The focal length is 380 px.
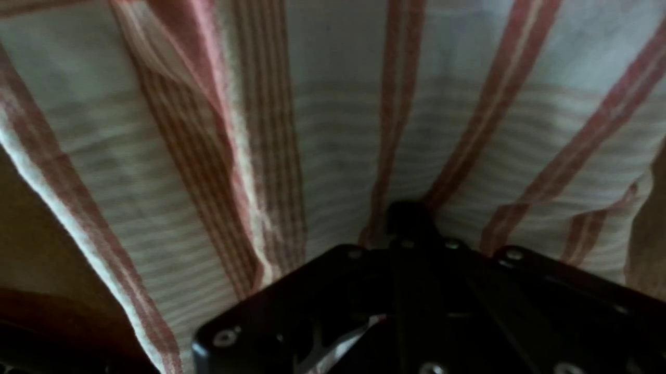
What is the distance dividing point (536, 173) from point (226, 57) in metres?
0.107

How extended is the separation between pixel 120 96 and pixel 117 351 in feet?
0.736

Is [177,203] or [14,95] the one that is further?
[177,203]

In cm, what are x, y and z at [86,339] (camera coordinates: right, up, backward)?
(-17.4, -10.6, -26.7)

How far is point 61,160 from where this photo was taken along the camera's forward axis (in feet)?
0.400

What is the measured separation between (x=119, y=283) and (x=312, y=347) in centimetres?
8.7

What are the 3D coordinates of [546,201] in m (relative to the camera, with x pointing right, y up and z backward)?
(0.076, -0.005, -0.137)

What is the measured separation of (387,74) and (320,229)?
0.199 ft

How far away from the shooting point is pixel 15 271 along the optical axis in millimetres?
236

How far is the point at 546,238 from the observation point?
14.6 cm

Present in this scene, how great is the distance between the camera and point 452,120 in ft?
0.416

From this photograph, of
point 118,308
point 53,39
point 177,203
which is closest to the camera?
point 53,39

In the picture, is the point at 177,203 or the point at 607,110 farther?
the point at 177,203

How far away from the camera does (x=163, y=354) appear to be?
0.539ft

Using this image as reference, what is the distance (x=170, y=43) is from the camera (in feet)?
0.365

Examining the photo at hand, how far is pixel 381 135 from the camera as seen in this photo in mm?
127

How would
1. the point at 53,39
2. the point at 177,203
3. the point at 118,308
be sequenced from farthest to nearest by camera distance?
the point at 118,308 → the point at 177,203 → the point at 53,39

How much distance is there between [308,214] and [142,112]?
0.212ft

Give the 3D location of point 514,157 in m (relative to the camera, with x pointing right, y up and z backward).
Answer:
(0.061, 0.011, -0.131)

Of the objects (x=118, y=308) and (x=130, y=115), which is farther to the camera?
(x=118, y=308)

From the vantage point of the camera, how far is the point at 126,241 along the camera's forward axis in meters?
0.139

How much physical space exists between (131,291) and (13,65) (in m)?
0.086

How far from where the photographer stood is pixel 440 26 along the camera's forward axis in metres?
0.109
